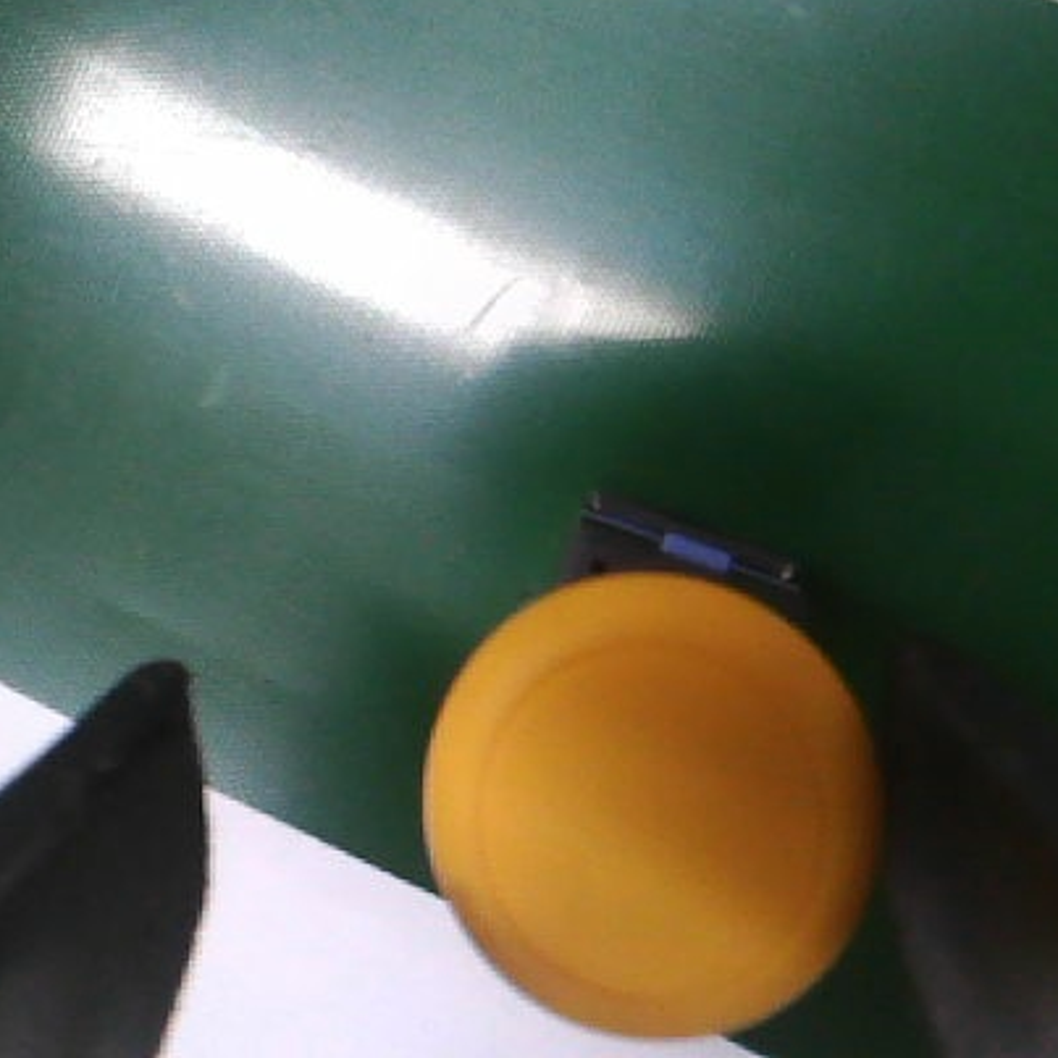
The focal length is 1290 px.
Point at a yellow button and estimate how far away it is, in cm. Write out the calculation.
Pixel: (652, 794)
Edge pixels: (426, 804), (880, 804)
Apparent size = 880 - 426 = 454 px
True size: about 3.7 cm
Depth = focal length * true size / apparent size = 1290 * 3.7 / 454 = 10.5 cm
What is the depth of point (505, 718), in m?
0.106
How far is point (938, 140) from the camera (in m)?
0.176
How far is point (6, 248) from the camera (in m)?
0.189
